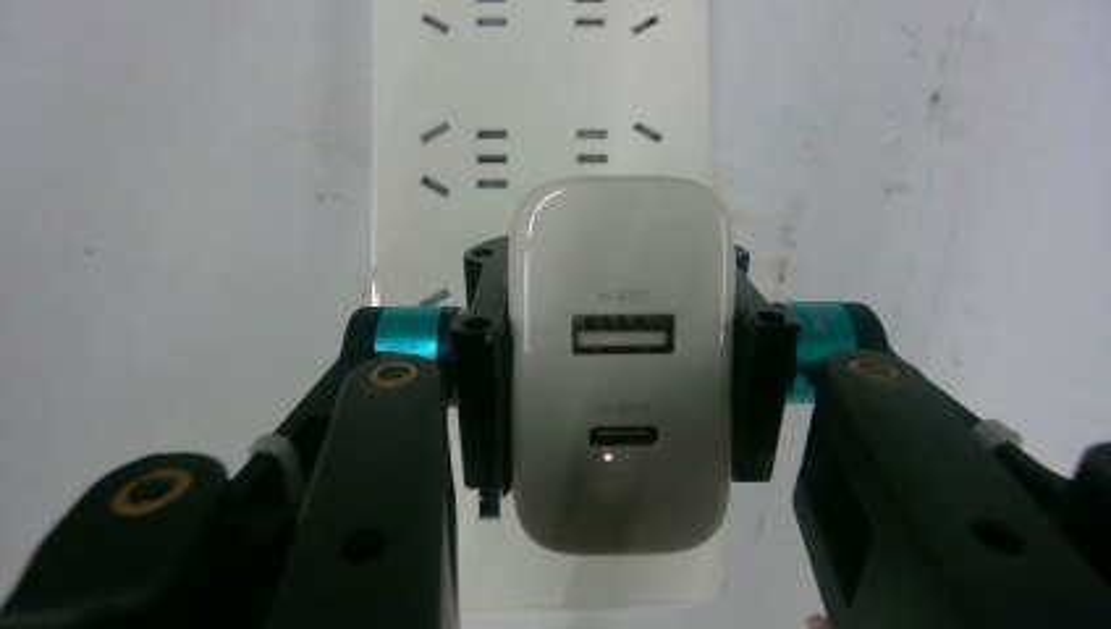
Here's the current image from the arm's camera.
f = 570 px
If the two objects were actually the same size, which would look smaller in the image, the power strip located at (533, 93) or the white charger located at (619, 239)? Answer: the power strip
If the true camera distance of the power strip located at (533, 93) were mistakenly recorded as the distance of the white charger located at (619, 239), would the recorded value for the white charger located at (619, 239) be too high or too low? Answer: too high
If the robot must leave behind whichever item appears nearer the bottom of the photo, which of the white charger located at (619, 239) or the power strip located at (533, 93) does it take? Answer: the power strip
